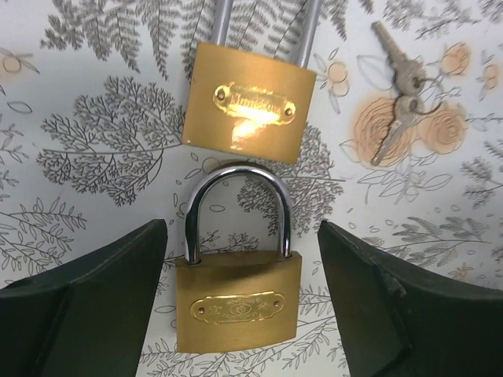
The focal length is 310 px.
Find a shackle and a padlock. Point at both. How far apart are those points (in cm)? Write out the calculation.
Shackle: at (240, 168), depth ≈ 15.3 cm
Padlock: at (236, 298), depth ≈ 15.5 cm
Difference across the image ≈ 6.5 cm
Depth difference = 15.5 − 15.3 = 0.2 cm
Total distance = √(difference across the image² + depth difference²) = √(6.5² + 0.2²) = 6.5 cm
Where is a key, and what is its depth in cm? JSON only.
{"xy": [411, 74], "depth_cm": 16.5}
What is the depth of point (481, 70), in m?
0.18
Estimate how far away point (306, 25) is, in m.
0.14
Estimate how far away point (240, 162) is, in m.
0.16
